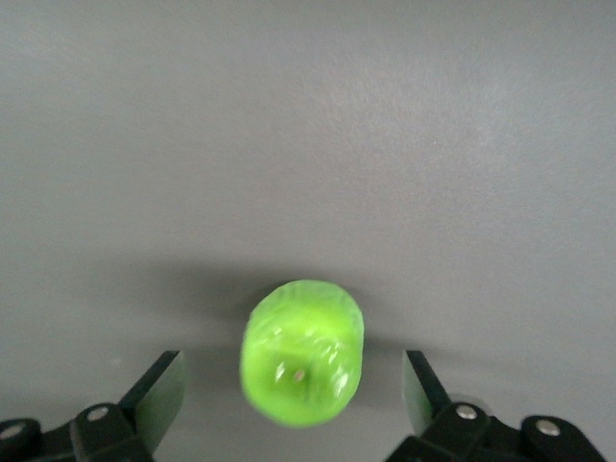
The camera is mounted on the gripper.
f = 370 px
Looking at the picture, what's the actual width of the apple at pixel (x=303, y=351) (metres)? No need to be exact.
0.06 metres.

